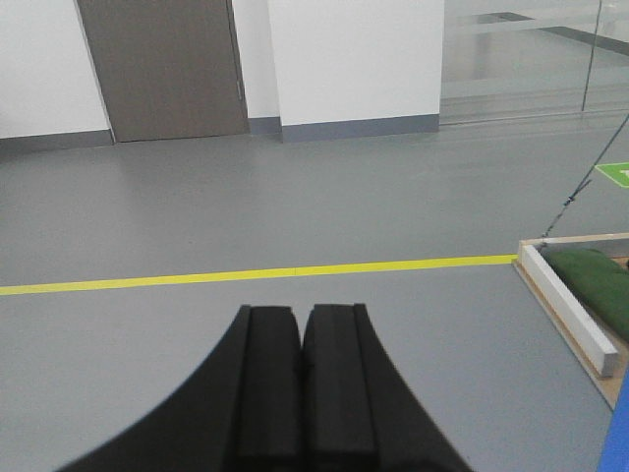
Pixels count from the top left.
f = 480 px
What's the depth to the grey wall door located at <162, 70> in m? The grey wall door located at <162, 70> is at a depth of 3.03 metres.
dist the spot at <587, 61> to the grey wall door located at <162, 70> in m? The distance separating the spot at <587, 61> and the grey wall door located at <162, 70> is roughly 2.52 metres.
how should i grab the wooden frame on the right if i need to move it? grip it firmly by its rim and keep it level
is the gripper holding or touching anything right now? no, the gripper doesn't seem to be holding or touching anything.
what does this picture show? a wide grey floor with a yellow line across it, white walls and a closed door at the back, a shallow wooden frame with something dark green in it on the right, and dark gripper fingers at the bottom.
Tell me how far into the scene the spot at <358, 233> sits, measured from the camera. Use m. Relative to the camera, the spot at <358, 233> sits at a depth of 1.92 metres.
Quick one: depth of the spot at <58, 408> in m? The spot at <58, 408> sits 1.25 metres from the camera.
